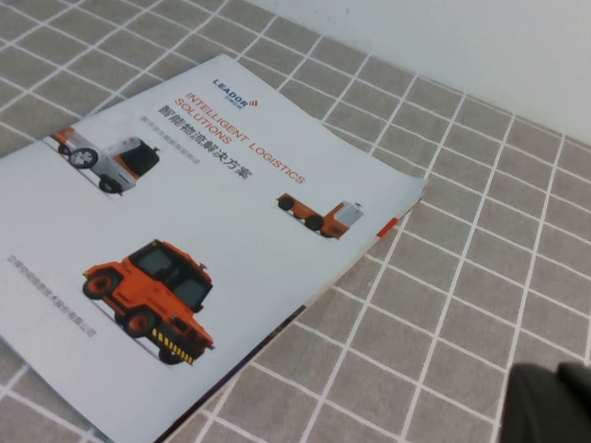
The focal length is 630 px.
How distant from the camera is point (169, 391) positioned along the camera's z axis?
33.3 centimetres

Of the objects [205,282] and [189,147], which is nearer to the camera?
[205,282]

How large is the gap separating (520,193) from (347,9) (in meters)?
0.229

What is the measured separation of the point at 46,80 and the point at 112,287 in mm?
206

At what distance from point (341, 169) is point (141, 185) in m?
0.151

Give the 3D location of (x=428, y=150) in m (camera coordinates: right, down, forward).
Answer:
(0.111, -0.059, 0.529)

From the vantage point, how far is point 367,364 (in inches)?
14.71

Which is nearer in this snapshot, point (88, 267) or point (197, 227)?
point (88, 267)

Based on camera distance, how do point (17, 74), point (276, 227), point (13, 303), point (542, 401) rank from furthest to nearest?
point (17, 74), point (276, 227), point (13, 303), point (542, 401)

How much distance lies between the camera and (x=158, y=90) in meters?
0.499

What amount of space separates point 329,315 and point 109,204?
0.519 feet

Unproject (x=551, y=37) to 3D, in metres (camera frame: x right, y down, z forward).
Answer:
(0.212, -0.152, 0.531)

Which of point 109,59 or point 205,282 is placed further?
point 109,59

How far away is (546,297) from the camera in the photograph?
0.444 m

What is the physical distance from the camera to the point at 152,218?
1.346 ft

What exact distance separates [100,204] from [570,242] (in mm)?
347

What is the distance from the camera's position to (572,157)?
565 mm

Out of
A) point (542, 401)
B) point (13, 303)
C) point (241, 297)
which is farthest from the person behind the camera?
point (241, 297)

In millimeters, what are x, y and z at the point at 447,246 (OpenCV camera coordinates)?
(110, 18, 457)

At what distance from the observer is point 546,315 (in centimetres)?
43.2

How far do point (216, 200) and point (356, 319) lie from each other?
0.412 feet

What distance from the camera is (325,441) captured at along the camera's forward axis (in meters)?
0.336

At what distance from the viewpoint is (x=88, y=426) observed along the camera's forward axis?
313 mm
